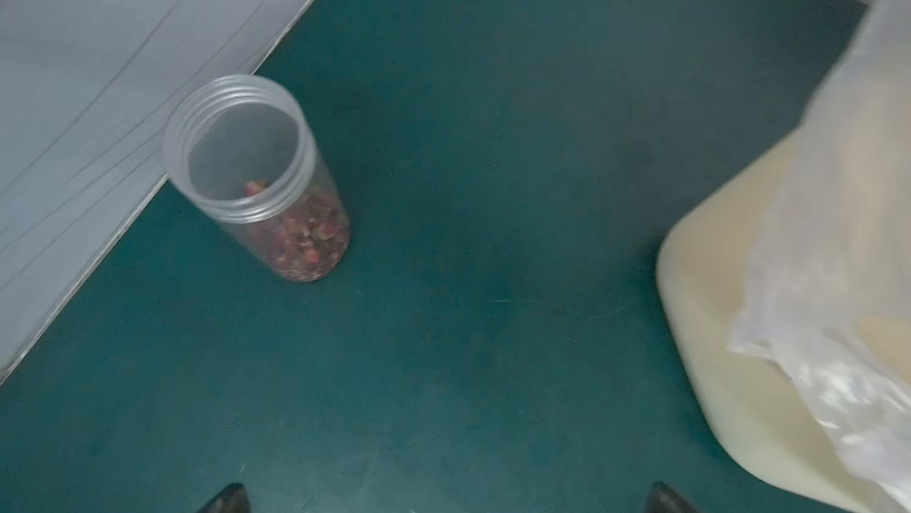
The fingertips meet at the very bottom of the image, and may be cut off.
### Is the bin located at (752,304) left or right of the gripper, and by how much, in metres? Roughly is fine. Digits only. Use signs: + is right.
0.12

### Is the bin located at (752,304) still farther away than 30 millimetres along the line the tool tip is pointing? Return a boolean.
true

